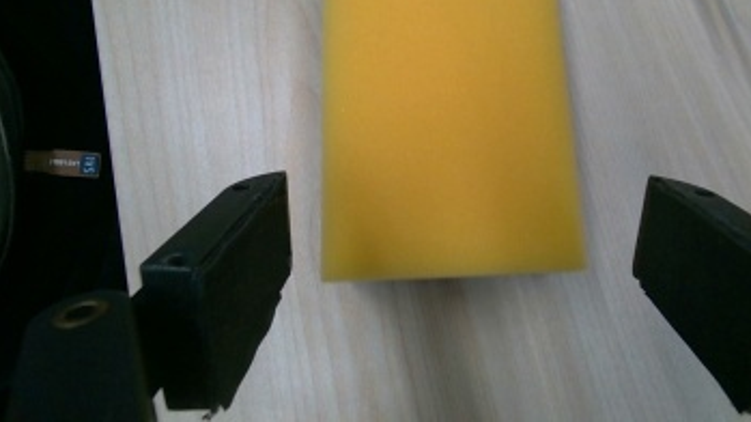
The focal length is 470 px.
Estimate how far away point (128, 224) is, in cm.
15.8
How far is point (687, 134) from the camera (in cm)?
16.2
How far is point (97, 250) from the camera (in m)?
0.249
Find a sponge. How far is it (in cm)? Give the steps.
Pixel: (450, 87)
Opposite edges: (322, 97), (568, 90)
Apparent size = sqrt((568 - 322)**2 + (97 - 90)**2) = 246 px
Actual size ~ 6.9 cm
Depth = focal length * actual size / apparent size = 470 * 6.9 / 246 = 13.2 cm
